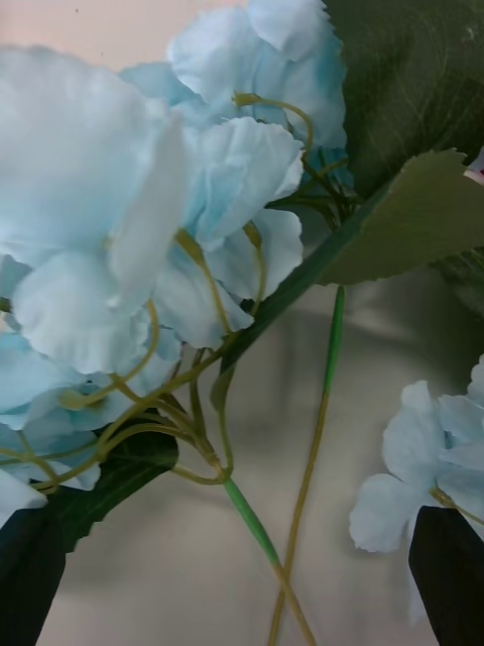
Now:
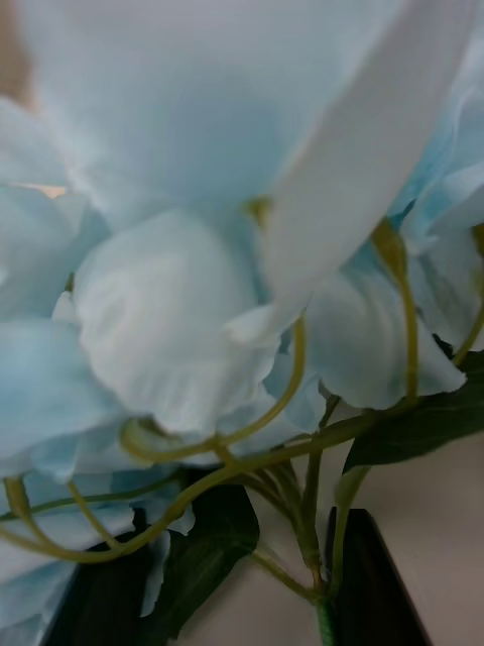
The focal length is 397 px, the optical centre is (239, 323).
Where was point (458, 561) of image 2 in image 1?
[254, 444]
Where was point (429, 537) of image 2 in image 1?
[237, 431]
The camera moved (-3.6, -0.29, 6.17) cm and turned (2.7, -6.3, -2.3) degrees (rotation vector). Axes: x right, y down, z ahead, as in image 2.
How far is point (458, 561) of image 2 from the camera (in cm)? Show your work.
In image 1: (254, 444)
Lens distortion: small
Without the rotation = (254, 444) rotated by (-2.7, 6.3, 2.3) degrees = (293, 467)
Parallax in x = 293 − 458 = -165 px
Pixels from centre = 293 − 239 = 54 px
Depth = (focal length × move right − pixels from centre × move ahead) ÷ parallax = (397 × (-3.6) − 54 × 6.17) ÷ (-165) = (-1429.2 − 333.18) ÷ (-165) = -1762.38 ÷ (-165) = 10.7 cm
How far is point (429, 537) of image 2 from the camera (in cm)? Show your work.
In image 1: (237, 431)
Lens distortion: small
Without the rotation = (237, 431) rotated by (-2.7, 6.3, 2.3) degrees = (276, 453)
Parallax in x = 276 − 429 = -153 px
Pixels from centre = 276 − 239 = 37 px
Depth = (focal length × move right − pixels from centre × move ahead) ÷ parallax = (397 × (-3.6) − 37 × 6.17) ÷ (-153) = (-1429.2 − 228.29) ÷ (-153) = -1657.49 ÷ (-153) = 10.8 cm
